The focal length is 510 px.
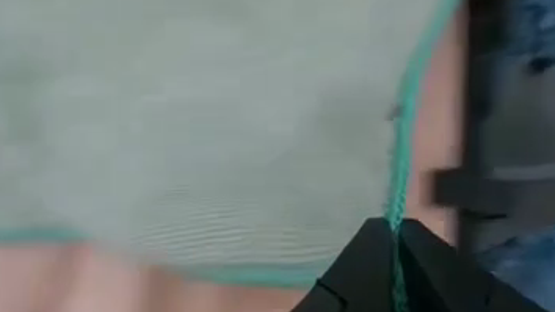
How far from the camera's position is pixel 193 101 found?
1.044 ft

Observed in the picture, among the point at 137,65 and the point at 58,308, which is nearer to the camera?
the point at 58,308

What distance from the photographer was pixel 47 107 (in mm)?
311

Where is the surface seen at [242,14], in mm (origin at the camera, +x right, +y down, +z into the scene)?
(-21, -91, 332)

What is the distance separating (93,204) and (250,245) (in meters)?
0.091

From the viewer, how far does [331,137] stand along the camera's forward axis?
1.054 ft

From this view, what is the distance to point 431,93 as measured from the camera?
0.333 metres

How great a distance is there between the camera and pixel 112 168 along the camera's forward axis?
0.306 metres

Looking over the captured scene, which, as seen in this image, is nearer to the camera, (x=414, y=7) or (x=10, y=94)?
(x=10, y=94)

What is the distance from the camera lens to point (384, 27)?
34.0 centimetres

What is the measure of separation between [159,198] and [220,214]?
3.6 cm

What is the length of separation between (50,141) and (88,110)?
1.05 inches

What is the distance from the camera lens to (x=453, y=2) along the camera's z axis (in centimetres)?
34.9

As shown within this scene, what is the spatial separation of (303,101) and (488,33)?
0.133 metres

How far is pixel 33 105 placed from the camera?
310 millimetres

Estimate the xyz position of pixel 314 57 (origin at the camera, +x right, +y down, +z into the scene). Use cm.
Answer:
(2.5, -6.4, 33.1)

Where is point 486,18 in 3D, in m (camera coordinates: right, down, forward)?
(0.142, -0.094, 0.327)

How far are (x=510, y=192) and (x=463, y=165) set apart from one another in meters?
0.036

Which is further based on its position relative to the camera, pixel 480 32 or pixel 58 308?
pixel 480 32

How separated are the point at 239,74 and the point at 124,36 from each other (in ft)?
0.235

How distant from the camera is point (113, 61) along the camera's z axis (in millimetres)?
319
